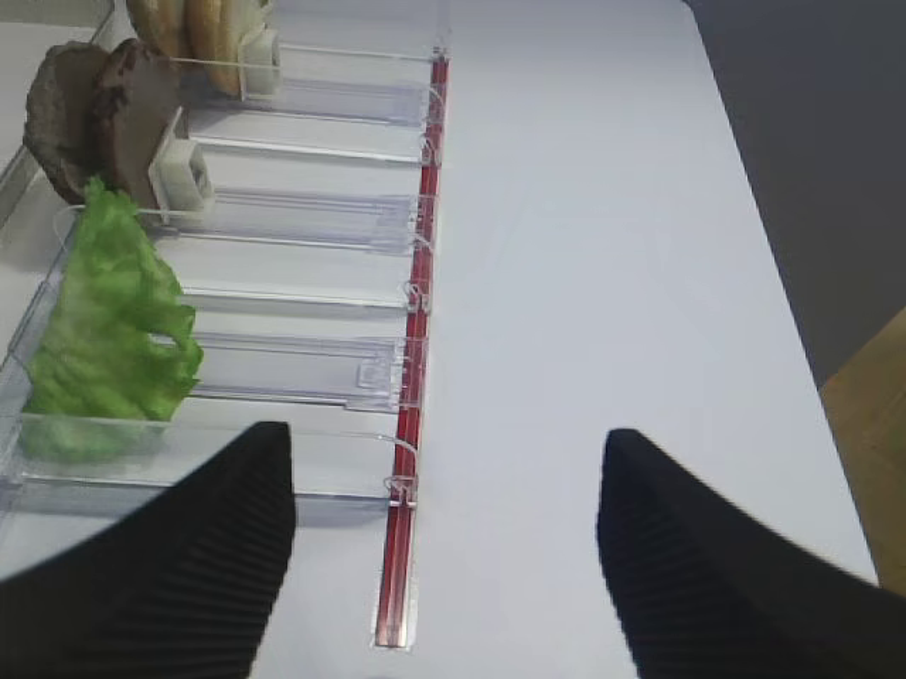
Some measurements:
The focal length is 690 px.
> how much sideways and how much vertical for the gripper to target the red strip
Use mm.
left: 22 / down: 119
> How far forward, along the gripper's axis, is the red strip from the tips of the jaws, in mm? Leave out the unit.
137
